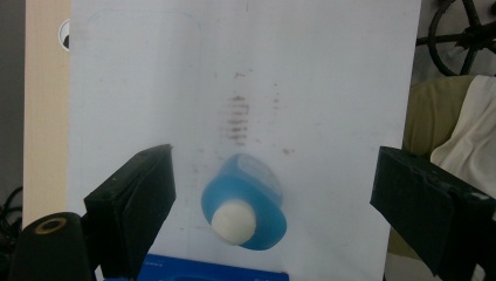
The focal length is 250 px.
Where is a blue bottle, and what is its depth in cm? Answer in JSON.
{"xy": [241, 197], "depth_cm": 20.5}
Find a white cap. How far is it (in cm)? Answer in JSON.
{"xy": [233, 219], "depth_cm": 18.7}
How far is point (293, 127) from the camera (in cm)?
37.0
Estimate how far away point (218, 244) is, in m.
0.39
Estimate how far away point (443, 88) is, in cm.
44.6
